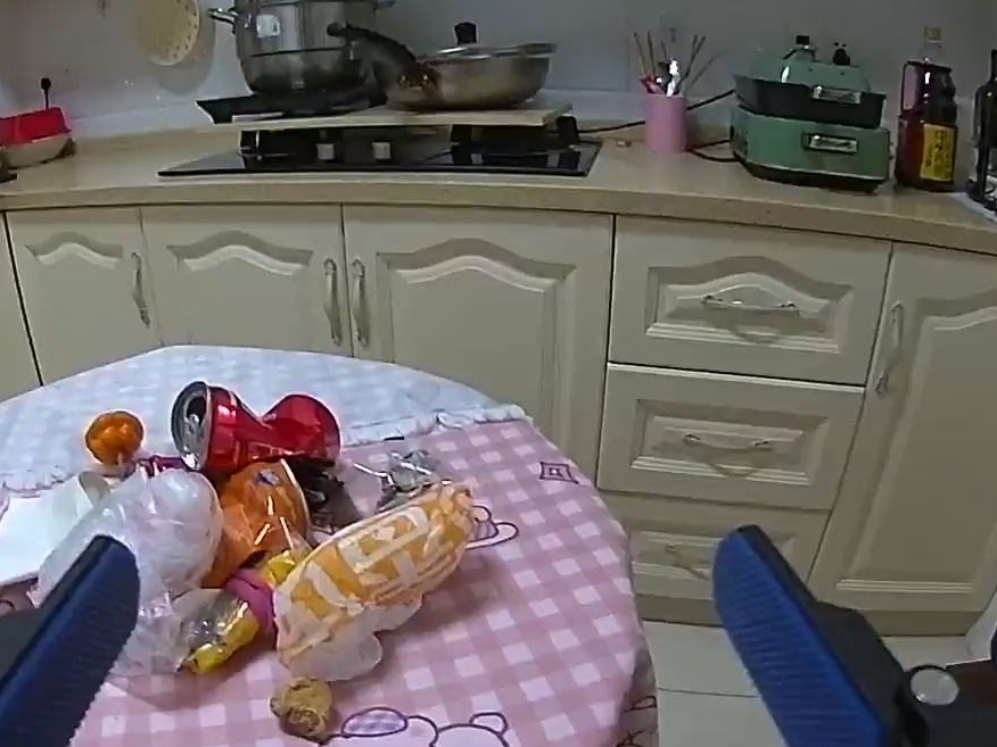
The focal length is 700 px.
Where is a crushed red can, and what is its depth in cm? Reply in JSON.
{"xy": [254, 429], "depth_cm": 39.2}
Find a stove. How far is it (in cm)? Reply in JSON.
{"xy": [385, 150], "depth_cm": 109.7}
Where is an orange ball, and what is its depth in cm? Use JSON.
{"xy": [114, 437], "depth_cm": 45.3}
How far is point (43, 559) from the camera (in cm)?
31.8
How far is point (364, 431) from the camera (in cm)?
50.4
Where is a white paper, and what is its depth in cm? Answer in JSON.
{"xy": [38, 531], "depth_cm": 36.7}
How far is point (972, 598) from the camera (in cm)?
93.8
